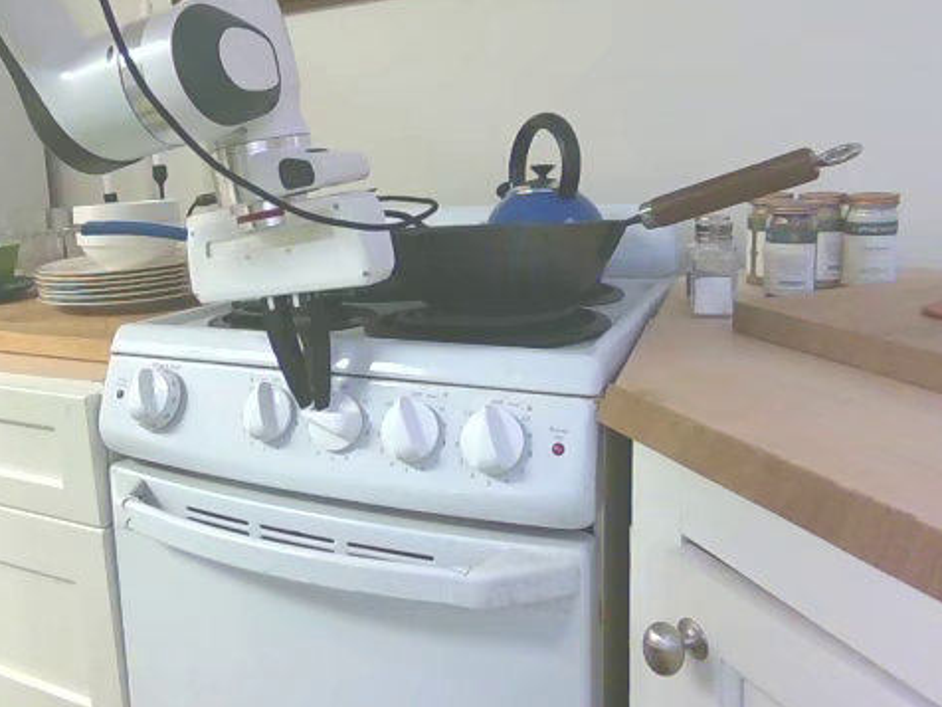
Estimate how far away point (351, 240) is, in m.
0.588
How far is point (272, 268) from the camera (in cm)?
64.3
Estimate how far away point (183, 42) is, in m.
0.513
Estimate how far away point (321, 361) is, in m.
0.659
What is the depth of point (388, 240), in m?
0.610
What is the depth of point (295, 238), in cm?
62.6
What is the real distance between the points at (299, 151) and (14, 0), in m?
0.225
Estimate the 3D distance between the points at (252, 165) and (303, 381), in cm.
18.4
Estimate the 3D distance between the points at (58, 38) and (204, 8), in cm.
11.7
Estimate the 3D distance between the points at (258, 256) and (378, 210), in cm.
11.2
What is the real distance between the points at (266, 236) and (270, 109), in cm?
11.0
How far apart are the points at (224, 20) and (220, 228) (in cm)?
19.2
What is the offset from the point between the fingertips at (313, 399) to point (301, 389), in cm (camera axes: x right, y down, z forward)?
-1.0, -0.9, -0.6
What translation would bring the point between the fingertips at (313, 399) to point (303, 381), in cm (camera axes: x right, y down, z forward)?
-0.8, -1.7, -1.3
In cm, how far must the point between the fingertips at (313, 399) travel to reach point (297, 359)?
3.7
